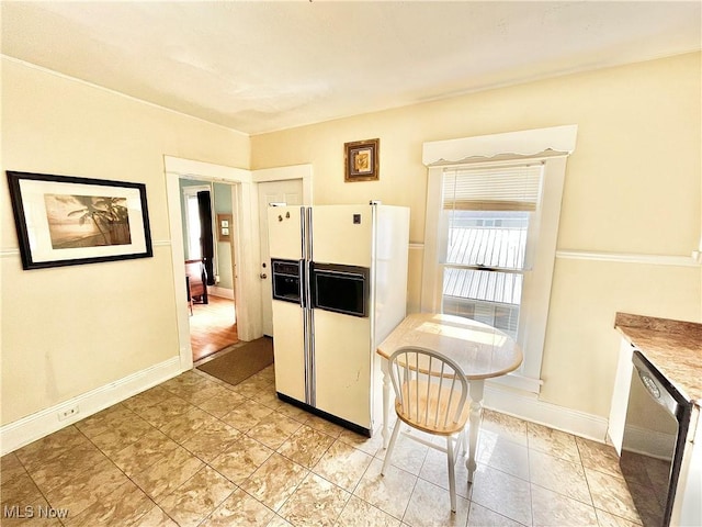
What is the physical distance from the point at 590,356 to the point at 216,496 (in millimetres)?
2640

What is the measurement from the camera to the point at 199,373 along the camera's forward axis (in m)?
2.95

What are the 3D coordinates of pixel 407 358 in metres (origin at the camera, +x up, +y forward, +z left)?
(-0.54, 1.60, -0.32)

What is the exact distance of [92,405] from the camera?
2.33 metres

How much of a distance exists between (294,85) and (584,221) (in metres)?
2.31

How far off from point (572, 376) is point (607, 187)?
137 cm

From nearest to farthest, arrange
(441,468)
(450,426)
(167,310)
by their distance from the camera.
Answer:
(450,426)
(441,468)
(167,310)

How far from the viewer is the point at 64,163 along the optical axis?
6.77 feet

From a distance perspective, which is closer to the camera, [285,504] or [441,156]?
[285,504]

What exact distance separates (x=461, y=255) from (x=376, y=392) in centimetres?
130

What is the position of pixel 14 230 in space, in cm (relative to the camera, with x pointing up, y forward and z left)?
(22, 188, 224)

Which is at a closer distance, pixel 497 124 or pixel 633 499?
pixel 633 499

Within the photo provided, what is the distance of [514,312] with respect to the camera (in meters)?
2.26

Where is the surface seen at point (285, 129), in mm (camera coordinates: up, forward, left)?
(1495, 3145, 726)

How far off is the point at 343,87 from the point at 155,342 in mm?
2852

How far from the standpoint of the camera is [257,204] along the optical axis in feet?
11.6

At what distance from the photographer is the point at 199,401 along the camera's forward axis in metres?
2.50

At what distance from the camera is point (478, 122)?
220 cm

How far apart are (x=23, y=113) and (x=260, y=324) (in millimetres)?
2809

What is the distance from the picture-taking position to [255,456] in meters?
1.93

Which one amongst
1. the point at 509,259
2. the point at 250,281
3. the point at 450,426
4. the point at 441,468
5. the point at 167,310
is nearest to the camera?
the point at 450,426

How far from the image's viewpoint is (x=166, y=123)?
262 centimetres

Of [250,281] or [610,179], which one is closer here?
[610,179]
